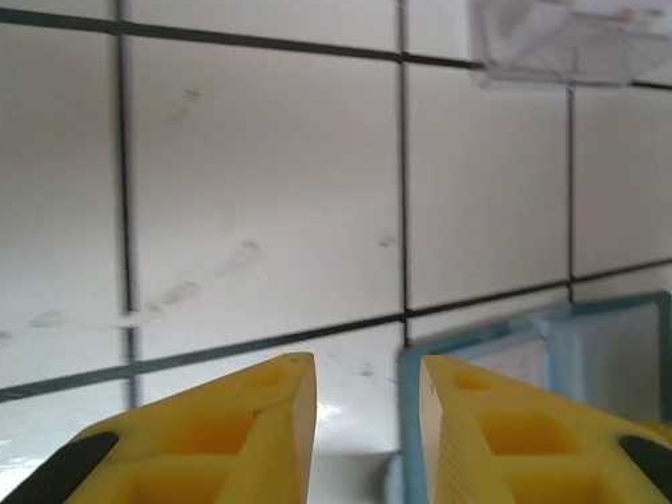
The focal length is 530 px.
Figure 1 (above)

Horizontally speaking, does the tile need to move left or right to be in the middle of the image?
right

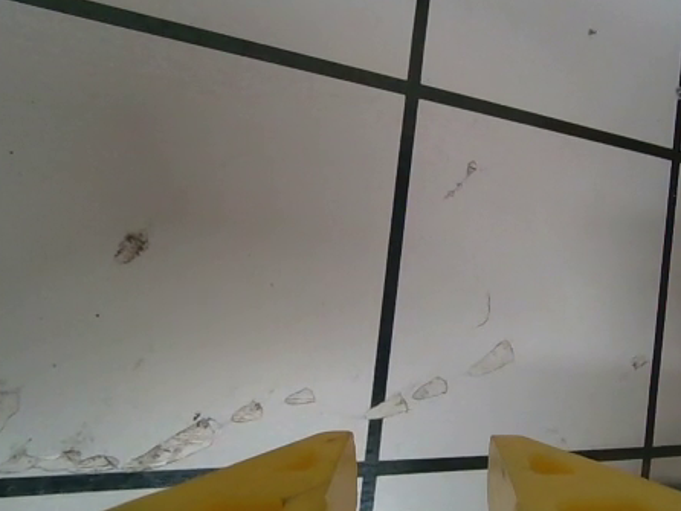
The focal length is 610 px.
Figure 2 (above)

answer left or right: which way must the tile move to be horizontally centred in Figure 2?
left

